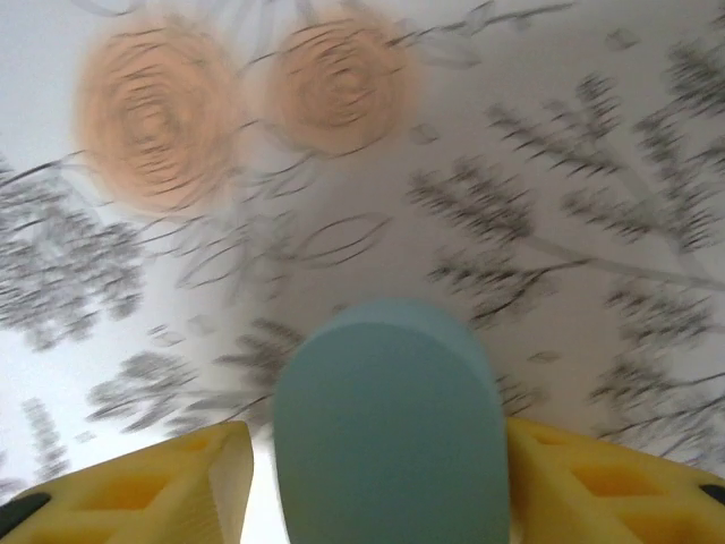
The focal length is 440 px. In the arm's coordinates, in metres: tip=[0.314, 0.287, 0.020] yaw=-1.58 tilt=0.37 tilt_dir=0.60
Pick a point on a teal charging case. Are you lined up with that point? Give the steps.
Teal charging case: pixel (391, 436)
Where the gripper would land: (371, 440)
Offset right in the image ≈ 0.008 m
Offset up in the image ≈ 0.011 m
Image right, in the arm's axes = (cos(yaw), sin(yaw)) = (cos(-1.58), sin(-1.58)) = (-0.009, -1.000)
Image up, in the arm's axes = (-sin(yaw), cos(yaw)) = (1.000, -0.009)
Move = offset right · image right + offset up · image up = 0.008 · (-0.009, -1.000) + 0.011 · (1.000, -0.009) = (0.011, -0.008) m
New position = tip + move = (0.314, 0.287) + (0.011, -0.008) = (0.325, 0.279) m
Length of the move = √(0.011² + (-0.008)²) = 0.014 m
Lined up (within 0.02 m)? 0.014 < 0.02, so yes
